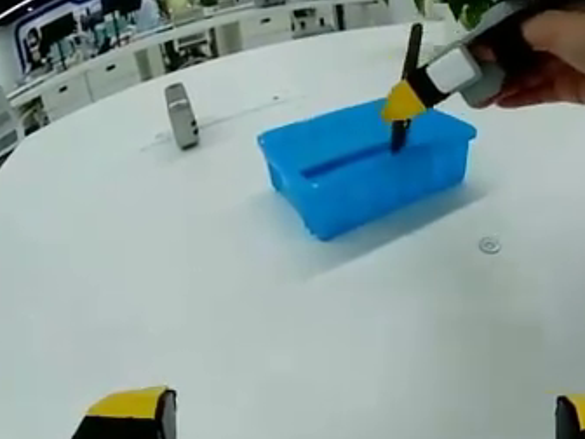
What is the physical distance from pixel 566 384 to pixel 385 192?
19.1cm

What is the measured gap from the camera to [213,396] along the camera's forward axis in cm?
19.6

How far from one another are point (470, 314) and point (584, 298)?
0.277ft

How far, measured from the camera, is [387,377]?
0.18m

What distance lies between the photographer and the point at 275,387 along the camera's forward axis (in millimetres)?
194

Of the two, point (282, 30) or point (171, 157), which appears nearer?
point (171, 157)

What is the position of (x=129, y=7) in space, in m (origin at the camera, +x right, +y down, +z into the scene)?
(-2.268, -2.661, 3.885)

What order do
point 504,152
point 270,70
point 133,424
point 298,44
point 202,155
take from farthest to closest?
point 298,44 > point 270,70 > point 202,155 > point 504,152 > point 133,424

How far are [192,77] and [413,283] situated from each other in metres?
0.81

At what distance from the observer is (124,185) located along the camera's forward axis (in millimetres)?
437

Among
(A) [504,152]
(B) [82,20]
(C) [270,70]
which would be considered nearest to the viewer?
(A) [504,152]

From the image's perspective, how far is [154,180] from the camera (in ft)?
1.41

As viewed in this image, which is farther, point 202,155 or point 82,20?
point 82,20

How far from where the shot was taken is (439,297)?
0.22 metres

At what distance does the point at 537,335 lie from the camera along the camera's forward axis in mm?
176

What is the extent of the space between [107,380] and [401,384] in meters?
0.19

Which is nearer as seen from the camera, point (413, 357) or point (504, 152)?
point (413, 357)

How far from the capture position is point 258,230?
1.021 feet

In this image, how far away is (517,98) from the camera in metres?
0.21

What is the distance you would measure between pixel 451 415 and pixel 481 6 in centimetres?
68.9

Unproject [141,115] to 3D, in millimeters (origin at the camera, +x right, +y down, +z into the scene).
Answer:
(-311, -202, 678)

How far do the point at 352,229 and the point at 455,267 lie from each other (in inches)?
3.42

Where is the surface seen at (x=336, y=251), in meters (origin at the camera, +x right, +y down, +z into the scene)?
(0.033, 0.024, 0.273)
